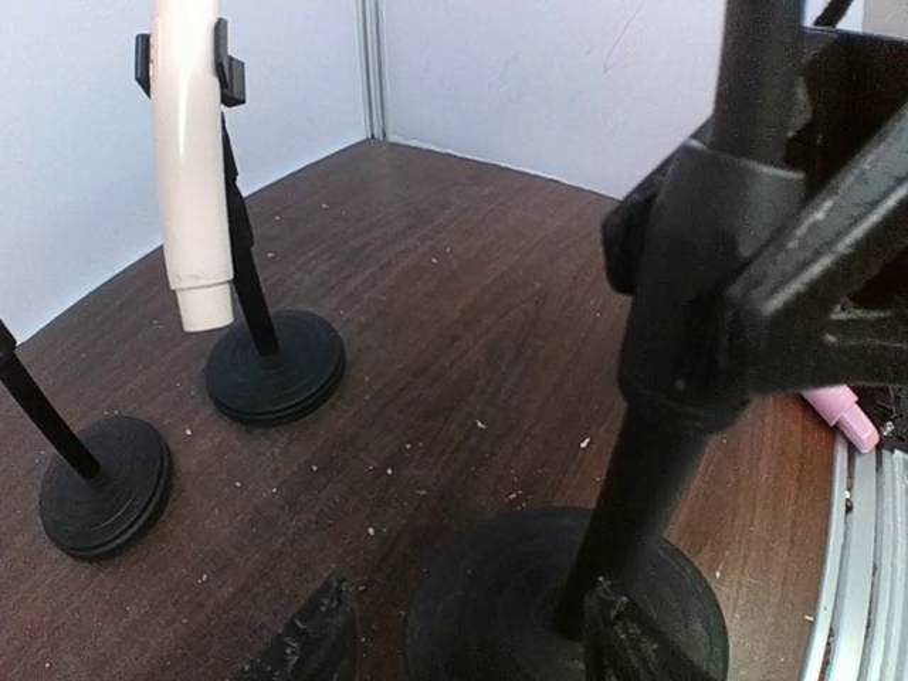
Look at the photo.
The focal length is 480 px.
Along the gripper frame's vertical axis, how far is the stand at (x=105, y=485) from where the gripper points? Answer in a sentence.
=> The gripper should go 8.8 cm down.
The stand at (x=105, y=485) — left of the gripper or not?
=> yes
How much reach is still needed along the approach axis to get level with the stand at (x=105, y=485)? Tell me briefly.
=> Looks like 11.8 cm.
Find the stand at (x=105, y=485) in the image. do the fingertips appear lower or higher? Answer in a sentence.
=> The fingertips are lower in the image.
